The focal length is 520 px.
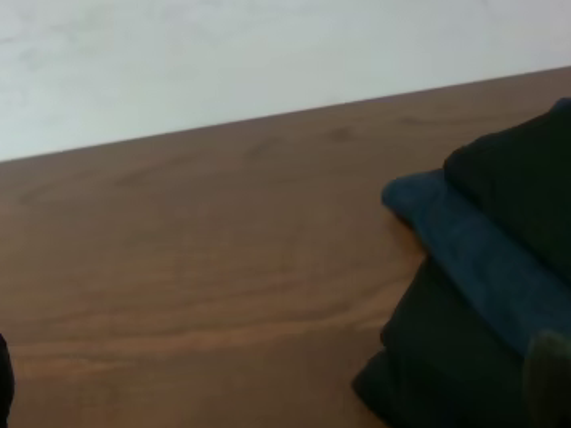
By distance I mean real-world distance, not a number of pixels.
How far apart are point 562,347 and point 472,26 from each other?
0.555m

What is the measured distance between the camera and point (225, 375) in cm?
30.9

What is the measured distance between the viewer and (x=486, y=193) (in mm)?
353

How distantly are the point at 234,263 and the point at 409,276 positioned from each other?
12.8 centimetres

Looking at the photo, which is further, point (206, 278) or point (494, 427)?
point (206, 278)

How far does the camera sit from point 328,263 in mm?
382

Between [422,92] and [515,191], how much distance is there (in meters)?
0.292

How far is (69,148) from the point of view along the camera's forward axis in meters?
0.599

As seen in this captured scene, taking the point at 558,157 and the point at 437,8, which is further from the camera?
the point at 437,8

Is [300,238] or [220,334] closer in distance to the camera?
[220,334]

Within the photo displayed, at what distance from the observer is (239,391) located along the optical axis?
29.8 centimetres

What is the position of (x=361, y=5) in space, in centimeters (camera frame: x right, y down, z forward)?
(8.0, -22.1, 54.3)

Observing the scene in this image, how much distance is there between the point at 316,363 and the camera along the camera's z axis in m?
0.309

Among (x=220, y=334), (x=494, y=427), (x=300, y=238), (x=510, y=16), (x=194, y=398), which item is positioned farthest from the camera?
(x=510, y=16)

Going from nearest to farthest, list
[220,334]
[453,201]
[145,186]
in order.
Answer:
1. [220,334]
2. [453,201]
3. [145,186]

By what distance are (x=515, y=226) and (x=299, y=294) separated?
143mm

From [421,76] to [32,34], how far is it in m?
0.427

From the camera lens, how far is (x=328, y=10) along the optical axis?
541mm

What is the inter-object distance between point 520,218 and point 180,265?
241 mm

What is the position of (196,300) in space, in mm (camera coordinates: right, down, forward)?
(-63, 60, 367)

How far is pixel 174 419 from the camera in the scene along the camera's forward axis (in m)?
0.289

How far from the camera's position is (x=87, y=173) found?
553mm

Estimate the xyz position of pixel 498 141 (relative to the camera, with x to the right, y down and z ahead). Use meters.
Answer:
(0.159, -0.054, 0.394)
